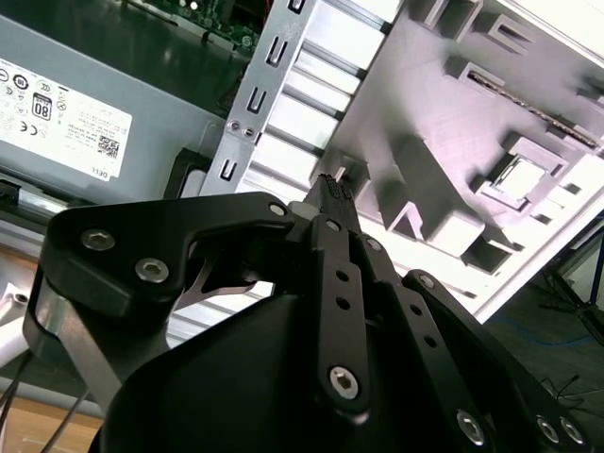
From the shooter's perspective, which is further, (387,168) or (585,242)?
(585,242)

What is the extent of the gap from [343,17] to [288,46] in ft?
0.578

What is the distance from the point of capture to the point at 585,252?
49.64 inches

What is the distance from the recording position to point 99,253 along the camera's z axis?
73 mm

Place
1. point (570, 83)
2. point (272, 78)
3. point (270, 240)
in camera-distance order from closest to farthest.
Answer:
point (270, 240)
point (272, 78)
point (570, 83)

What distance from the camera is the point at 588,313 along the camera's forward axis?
1100 millimetres

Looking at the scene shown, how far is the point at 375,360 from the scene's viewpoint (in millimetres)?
83

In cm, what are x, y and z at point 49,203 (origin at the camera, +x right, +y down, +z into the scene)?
(-13.6, -1.1, 20.0)

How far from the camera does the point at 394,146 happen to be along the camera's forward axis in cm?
34.7

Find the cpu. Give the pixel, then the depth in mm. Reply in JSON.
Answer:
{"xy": [522, 179], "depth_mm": 346}

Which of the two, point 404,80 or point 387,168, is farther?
point 387,168

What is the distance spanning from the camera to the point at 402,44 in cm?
30.1

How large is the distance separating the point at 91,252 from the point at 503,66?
0.342 metres

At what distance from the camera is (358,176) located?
342 mm

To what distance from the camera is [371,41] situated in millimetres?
305

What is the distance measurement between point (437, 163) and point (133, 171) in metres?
0.215

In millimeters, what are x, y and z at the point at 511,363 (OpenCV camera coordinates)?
(54, 36, 95)

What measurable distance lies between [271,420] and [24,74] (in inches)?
7.84
